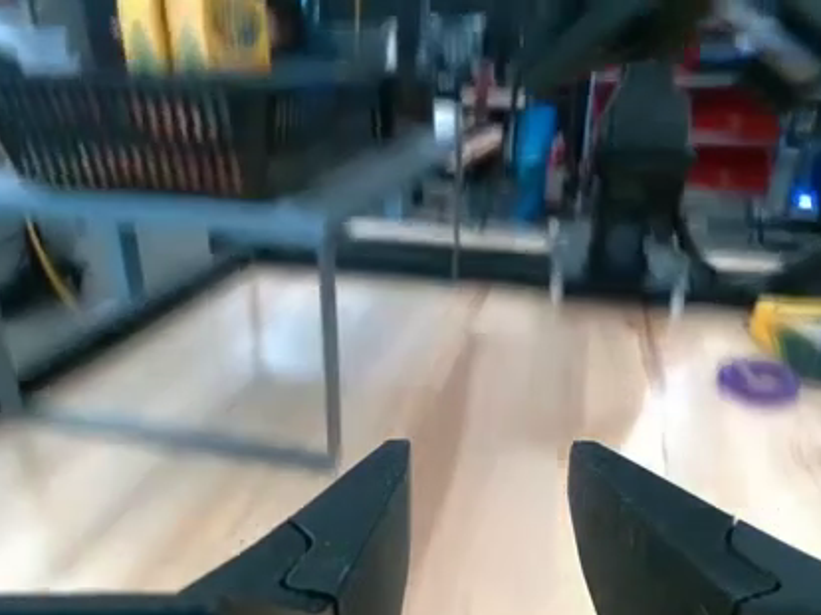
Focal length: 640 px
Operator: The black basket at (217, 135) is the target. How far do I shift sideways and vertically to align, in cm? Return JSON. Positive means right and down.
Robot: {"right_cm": -10.3, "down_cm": -5.3}
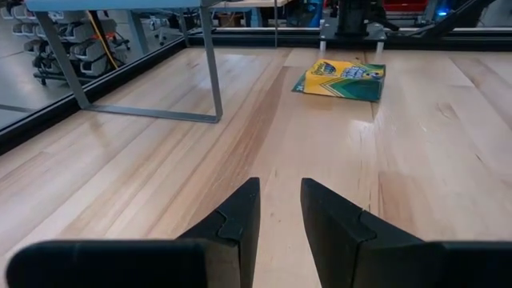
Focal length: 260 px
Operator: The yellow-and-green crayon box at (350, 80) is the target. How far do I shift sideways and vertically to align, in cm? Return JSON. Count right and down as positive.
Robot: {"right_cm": 10.7, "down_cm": -2.2}
